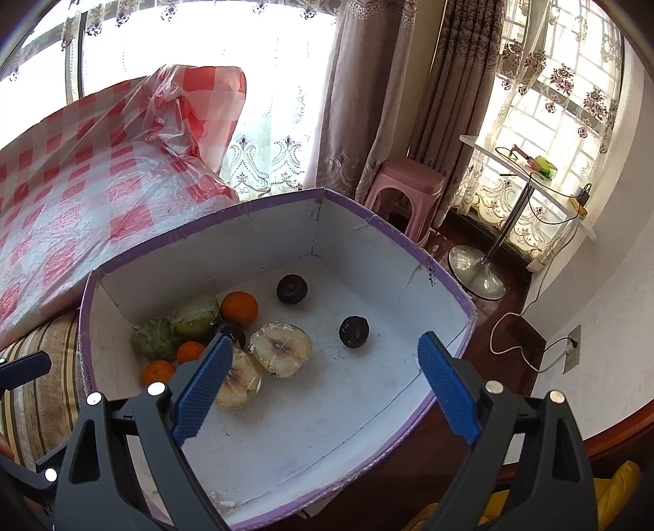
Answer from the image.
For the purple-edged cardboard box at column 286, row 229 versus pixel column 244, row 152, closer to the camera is the purple-edged cardboard box at column 286, row 229.
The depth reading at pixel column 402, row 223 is 146.0 cm.
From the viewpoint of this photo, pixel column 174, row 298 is 27.0 cm away.
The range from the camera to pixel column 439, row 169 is 125.6 cm.
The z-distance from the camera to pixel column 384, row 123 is 86.1 cm.
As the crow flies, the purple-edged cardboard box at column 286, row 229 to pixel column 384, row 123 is 79.9 cm.
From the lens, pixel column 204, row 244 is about 26.0 cm away.
